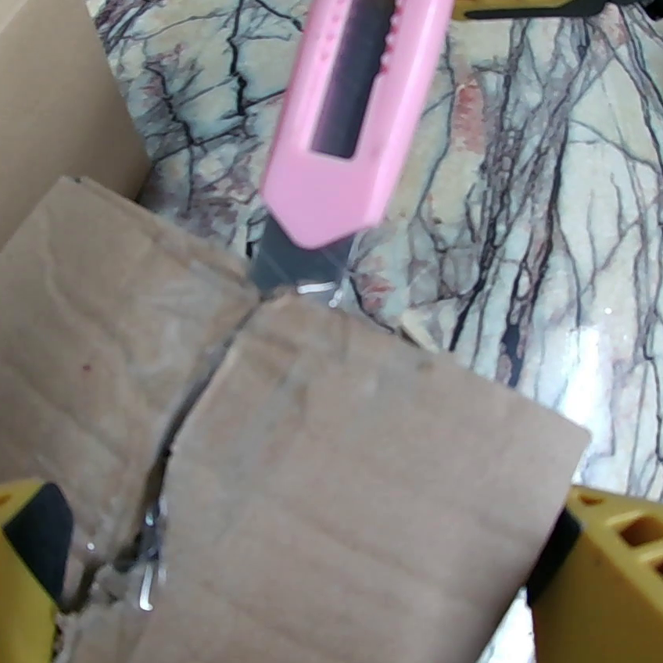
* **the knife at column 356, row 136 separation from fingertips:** 7.1 centimeters
